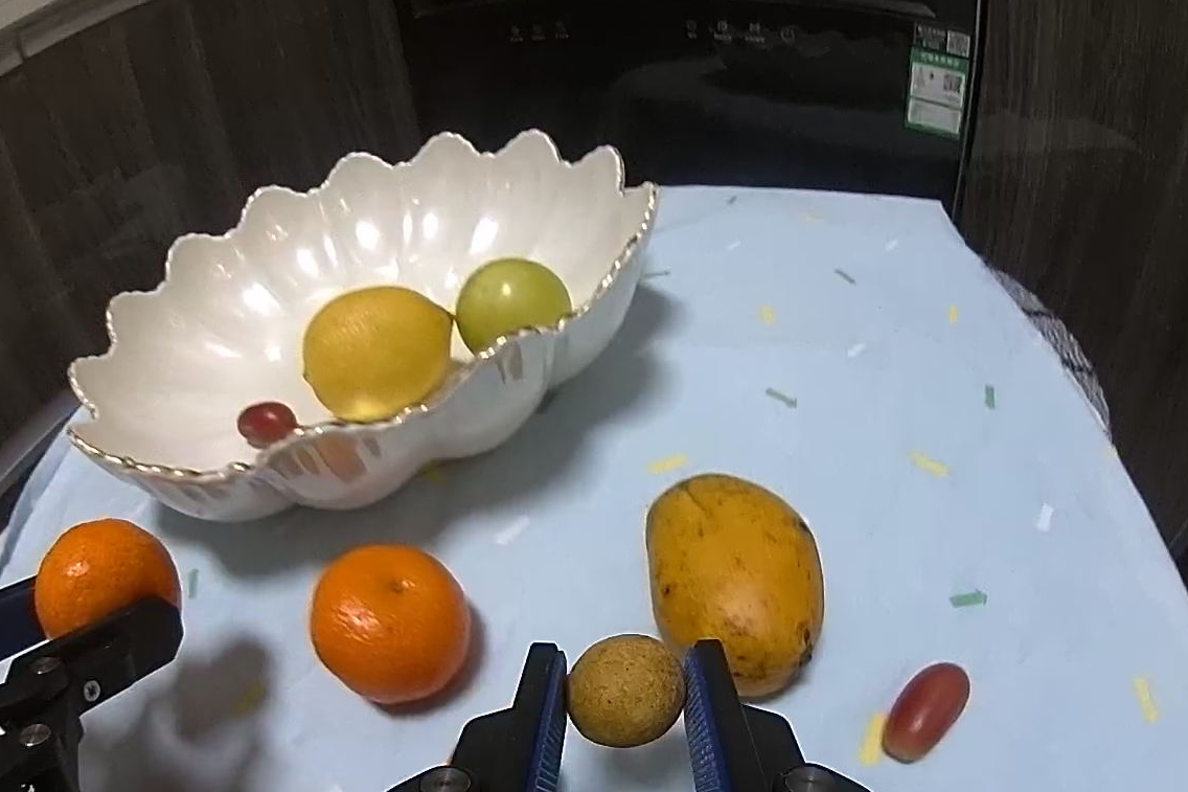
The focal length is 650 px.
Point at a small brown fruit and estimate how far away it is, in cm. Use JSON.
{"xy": [625, 689], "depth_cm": 10.8}
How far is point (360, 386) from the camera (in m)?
0.227
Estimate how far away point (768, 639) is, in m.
0.152
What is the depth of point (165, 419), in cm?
24.7
